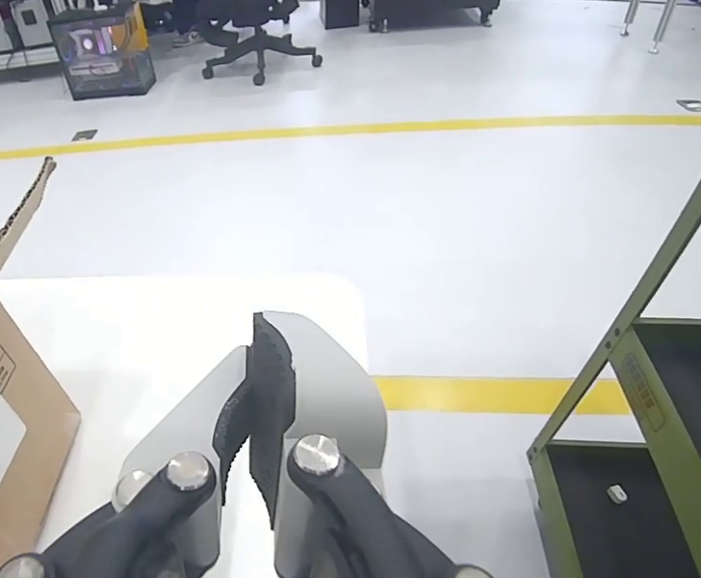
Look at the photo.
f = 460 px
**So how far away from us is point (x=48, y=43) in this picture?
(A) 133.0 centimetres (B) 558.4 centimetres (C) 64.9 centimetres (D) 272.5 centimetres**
D

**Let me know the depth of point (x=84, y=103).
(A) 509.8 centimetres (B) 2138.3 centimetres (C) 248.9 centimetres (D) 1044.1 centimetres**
C

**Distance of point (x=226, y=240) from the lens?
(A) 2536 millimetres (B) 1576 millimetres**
B

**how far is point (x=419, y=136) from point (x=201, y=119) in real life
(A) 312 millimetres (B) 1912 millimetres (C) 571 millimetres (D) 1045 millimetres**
D

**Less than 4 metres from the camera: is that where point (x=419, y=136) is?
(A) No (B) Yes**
B

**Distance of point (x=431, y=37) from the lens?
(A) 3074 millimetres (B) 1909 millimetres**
A

